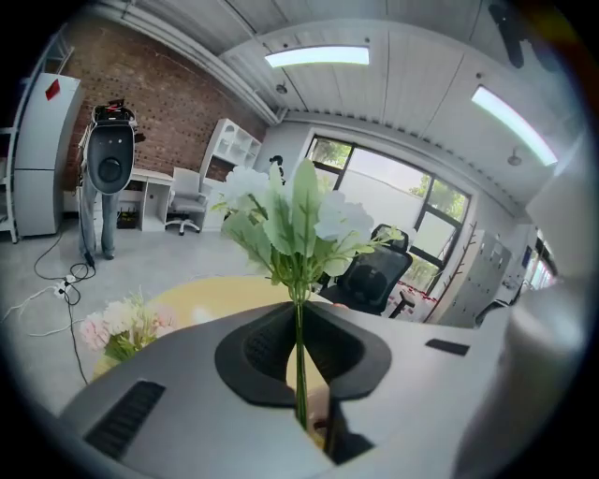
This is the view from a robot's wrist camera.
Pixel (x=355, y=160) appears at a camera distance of 2.528 meters.
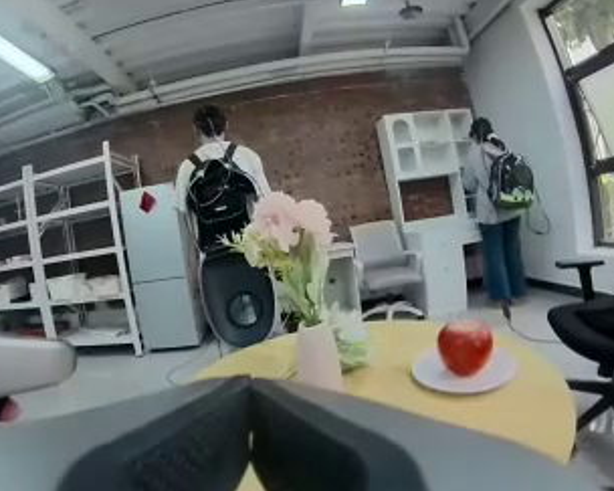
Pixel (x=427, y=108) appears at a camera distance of 3.133 meters.
